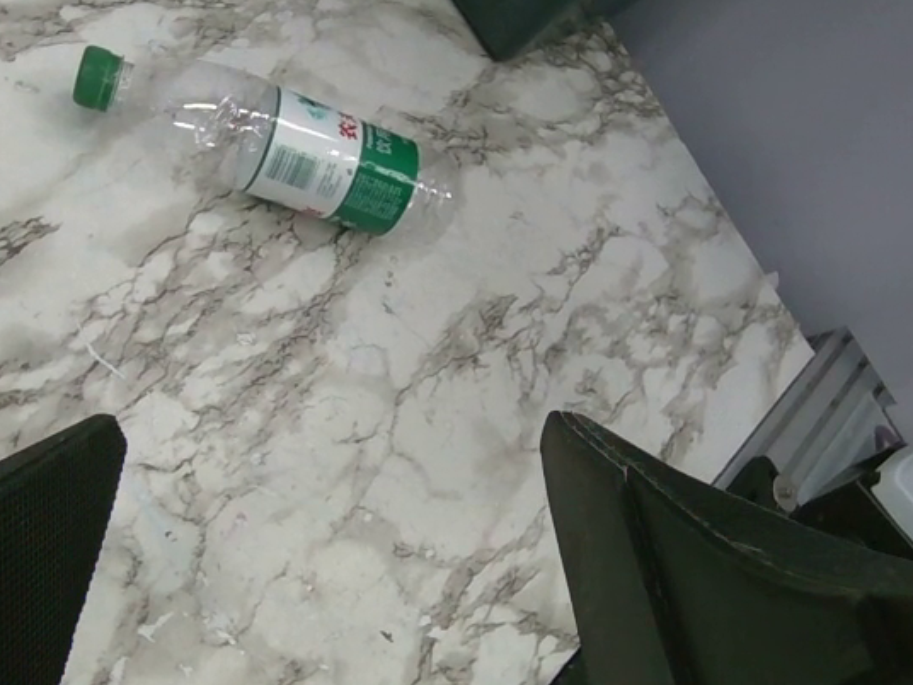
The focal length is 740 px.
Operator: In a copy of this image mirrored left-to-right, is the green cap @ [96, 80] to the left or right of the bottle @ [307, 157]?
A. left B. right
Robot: B
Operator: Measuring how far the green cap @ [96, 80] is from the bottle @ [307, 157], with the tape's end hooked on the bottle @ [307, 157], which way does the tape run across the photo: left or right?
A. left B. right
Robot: A
